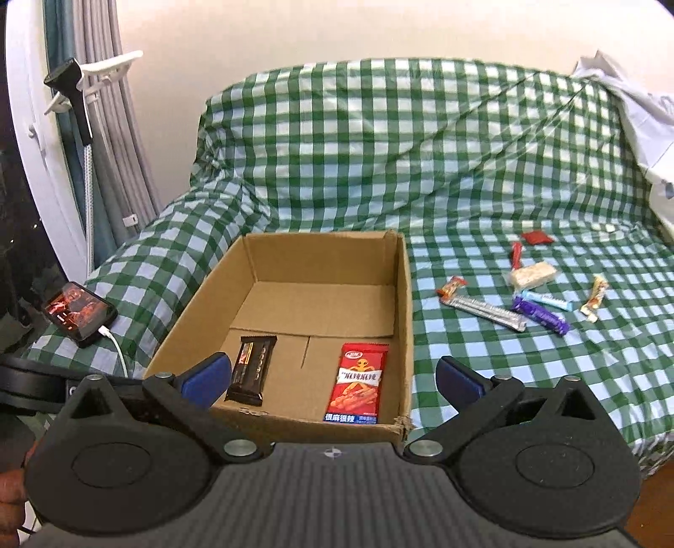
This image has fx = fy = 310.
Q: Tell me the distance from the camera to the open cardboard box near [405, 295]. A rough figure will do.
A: Approximately 39 centimetres.
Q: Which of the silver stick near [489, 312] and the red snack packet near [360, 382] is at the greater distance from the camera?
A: The silver stick.
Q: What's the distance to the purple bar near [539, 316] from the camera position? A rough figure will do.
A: Approximately 45 centimetres.
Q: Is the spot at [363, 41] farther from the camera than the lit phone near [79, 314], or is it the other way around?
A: The spot at [363, 41].
